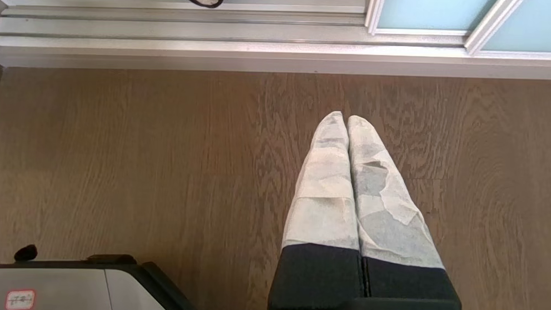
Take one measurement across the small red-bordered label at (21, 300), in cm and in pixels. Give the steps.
Real size ≈ 3.4 cm
Edge pixels: (5, 300), (34, 300)
Apparent size = 34 - 5 = 29 px
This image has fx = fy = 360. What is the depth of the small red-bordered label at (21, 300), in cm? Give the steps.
Distance = focal length * real size / apparent size = 360 * 3.4 / 29 = 42.2 cm
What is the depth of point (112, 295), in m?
0.420
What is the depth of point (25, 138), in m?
0.740
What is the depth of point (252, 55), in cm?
73.5
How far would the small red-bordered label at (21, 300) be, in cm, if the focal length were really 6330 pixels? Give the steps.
Distance = focal length * real size / apparent size = 6330 * 3.4 / 29 = 742.1 cm
